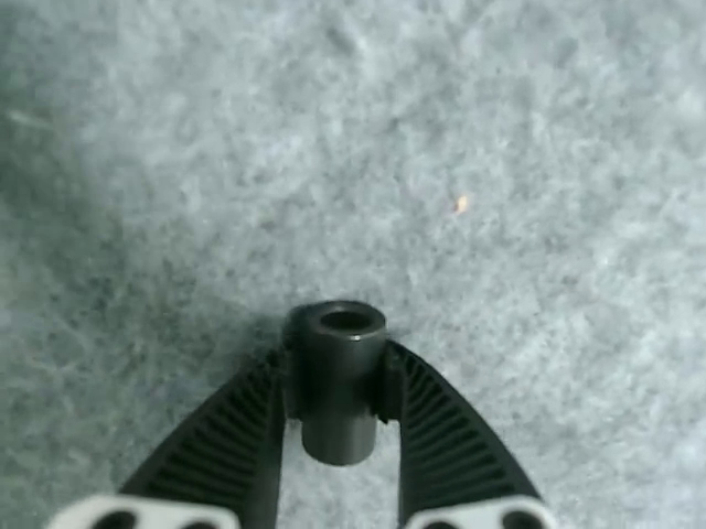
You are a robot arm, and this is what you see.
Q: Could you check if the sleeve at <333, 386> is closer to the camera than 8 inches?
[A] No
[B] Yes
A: [B]
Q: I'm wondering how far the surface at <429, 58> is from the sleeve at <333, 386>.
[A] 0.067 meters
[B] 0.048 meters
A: [A]
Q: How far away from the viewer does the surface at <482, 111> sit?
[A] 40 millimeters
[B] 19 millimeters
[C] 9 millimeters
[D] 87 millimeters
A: [D]
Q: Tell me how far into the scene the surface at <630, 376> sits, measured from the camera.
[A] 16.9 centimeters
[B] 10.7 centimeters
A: [B]
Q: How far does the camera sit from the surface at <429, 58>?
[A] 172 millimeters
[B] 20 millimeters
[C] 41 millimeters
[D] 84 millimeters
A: [D]
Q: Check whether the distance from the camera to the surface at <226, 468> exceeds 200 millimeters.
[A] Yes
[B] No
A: [B]
